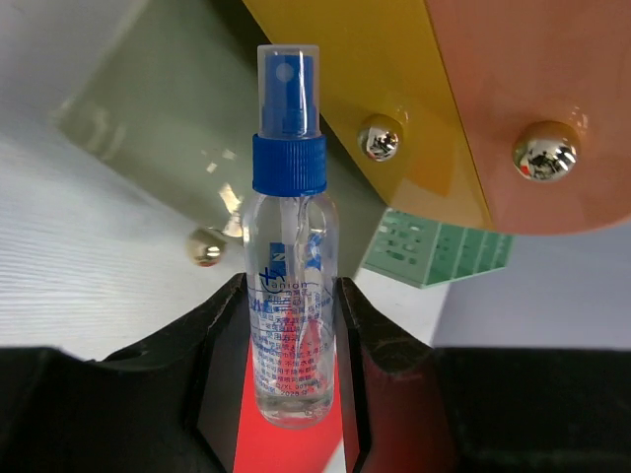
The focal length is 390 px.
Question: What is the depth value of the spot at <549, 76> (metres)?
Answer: I'd say 0.123 m.

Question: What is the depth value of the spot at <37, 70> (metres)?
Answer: I'd say 0.191 m.

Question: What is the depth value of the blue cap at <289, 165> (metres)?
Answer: I'd say 0.112 m.

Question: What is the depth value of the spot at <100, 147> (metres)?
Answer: I'd say 0.222 m.

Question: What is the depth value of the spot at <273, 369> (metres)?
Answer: I'd say 0.135 m.

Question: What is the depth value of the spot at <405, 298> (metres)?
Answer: I'd say 0.609 m.

